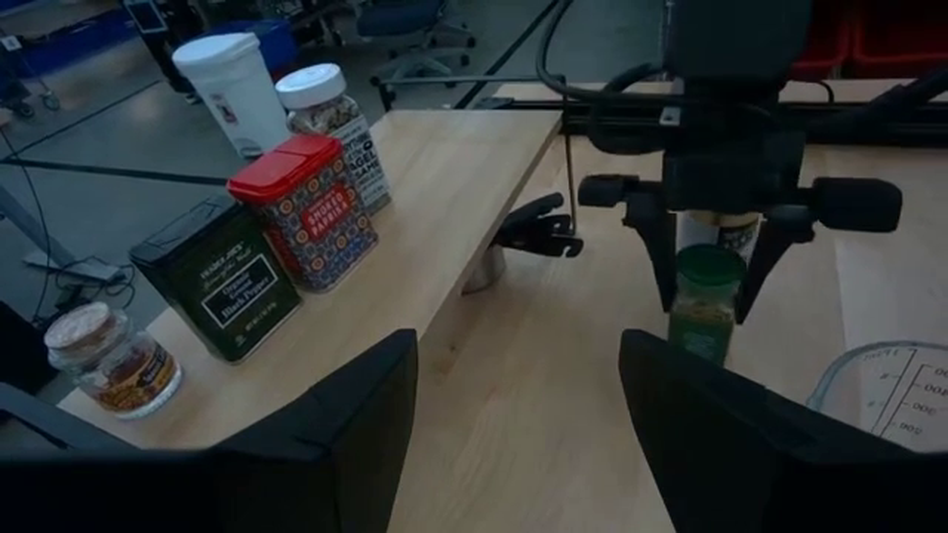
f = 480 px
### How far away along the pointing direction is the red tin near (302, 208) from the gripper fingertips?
18.7 centimeters.

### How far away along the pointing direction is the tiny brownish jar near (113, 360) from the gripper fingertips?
12.2 centimeters.

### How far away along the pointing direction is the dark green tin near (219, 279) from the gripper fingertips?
15.2 centimeters.

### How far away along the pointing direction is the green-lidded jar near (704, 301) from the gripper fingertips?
20.9 centimeters.

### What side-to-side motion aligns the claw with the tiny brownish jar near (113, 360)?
20.3 centimeters to the left.

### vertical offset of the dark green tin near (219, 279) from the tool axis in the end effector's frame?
4.0 centimeters down.

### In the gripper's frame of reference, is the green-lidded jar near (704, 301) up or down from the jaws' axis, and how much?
7.8 centimeters down.

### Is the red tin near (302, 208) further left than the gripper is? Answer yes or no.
Yes.

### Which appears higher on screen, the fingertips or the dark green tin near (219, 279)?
The dark green tin near (219, 279).

